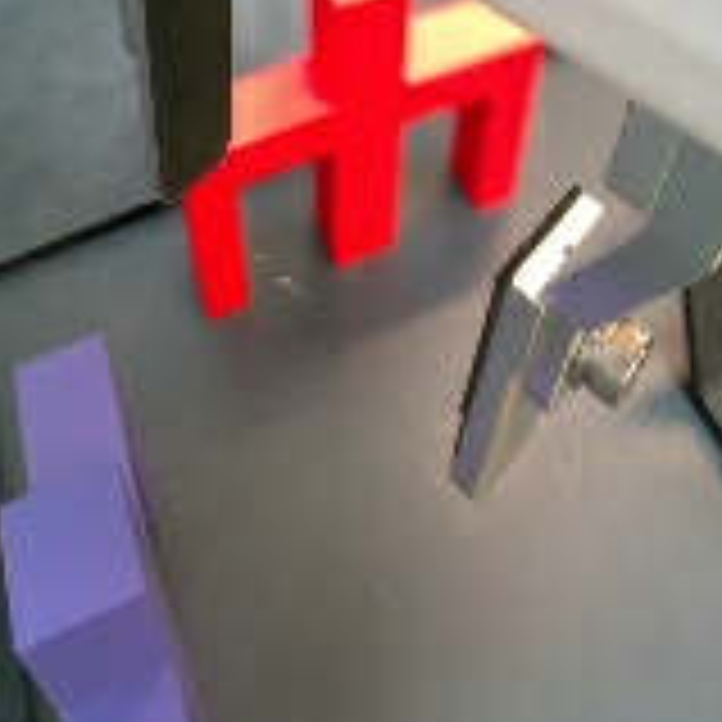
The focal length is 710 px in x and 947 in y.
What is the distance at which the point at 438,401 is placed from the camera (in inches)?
11.96

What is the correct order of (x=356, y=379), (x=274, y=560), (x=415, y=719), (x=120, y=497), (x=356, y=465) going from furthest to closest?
1. (x=356, y=379)
2. (x=356, y=465)
3. (x=274, y=560)
4. (x=415, y=719)
5. (x=120, y=497)

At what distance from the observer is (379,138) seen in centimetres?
30.3

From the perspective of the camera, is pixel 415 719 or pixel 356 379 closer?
pixel 415 719

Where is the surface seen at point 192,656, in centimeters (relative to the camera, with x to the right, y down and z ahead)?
(-6.1, 8.0, 24.9)

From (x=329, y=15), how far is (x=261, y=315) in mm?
102

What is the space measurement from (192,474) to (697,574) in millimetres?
193

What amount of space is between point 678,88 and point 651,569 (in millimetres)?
232

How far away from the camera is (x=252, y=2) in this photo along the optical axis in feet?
1.165

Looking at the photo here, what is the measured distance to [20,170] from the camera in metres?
0.326

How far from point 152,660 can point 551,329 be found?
120 millimetres

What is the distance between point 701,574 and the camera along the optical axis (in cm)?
27.1

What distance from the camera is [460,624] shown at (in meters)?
0.258

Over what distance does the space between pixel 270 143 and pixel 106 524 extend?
153mm

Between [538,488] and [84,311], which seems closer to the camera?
[538,488]

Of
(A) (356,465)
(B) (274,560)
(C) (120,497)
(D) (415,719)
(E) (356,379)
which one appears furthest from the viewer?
(E) (356,379)

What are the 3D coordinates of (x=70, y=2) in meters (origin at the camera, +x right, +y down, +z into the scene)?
(-0.136, -0.126, 0.328)

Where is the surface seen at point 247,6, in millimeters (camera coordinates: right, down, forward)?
(-56, -130, 355)

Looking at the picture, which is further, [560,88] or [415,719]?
[560,88]

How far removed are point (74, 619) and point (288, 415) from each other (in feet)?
0.506

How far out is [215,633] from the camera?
0.829ft

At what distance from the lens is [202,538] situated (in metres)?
0.270

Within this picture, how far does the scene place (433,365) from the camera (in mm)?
313
